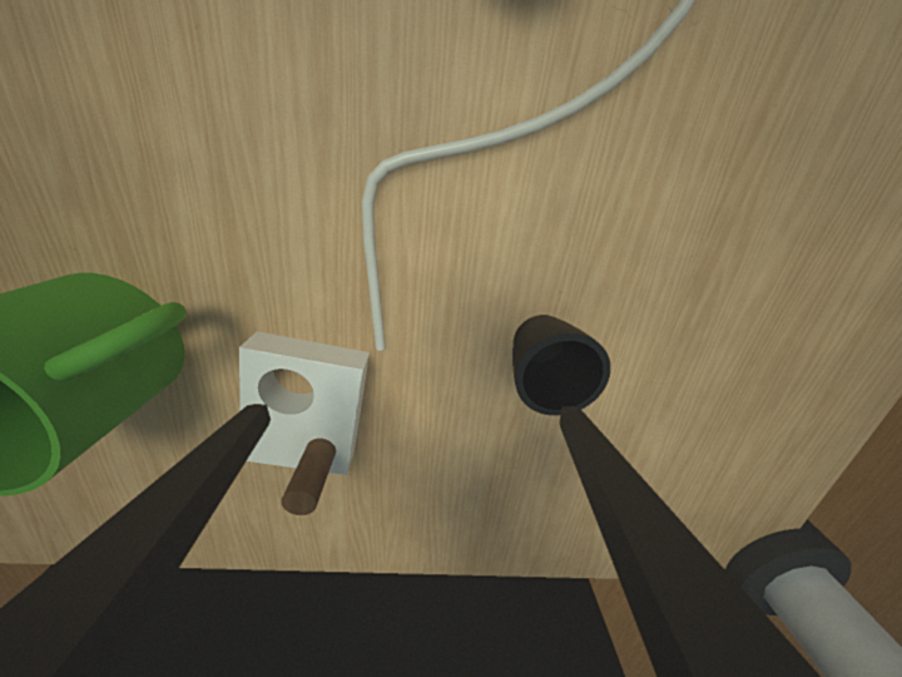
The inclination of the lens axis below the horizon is 65 degrees.
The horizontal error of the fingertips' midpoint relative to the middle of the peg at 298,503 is 0.101m.
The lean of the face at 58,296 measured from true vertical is 0 degrees.
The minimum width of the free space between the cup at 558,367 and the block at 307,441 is 0.080m.
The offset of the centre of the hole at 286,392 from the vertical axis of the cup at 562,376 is 0.147m.
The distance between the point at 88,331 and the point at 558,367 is 0.228m.
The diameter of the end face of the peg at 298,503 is 0.018m.
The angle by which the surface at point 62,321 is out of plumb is 0 degrees.
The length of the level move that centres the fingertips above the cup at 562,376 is 0.071m.
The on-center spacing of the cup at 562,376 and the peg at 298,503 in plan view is 0.146m.
